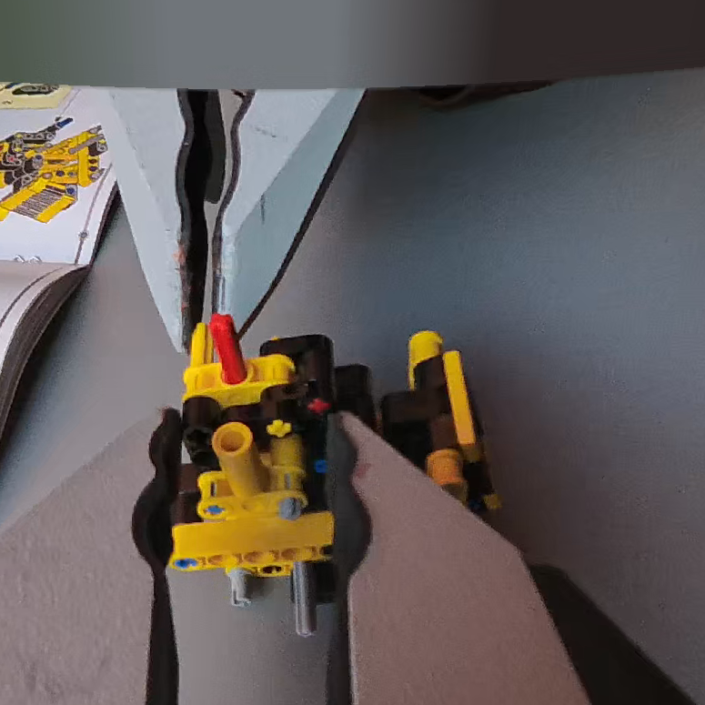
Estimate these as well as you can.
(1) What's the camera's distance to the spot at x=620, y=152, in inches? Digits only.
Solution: 10.7
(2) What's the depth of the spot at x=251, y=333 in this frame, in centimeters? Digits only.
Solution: 22.9
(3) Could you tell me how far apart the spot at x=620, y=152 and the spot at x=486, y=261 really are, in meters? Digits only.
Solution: 0.065
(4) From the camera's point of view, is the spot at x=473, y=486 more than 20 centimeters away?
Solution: no
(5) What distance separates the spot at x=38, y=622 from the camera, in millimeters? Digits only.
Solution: 76
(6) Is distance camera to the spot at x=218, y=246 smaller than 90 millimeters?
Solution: no
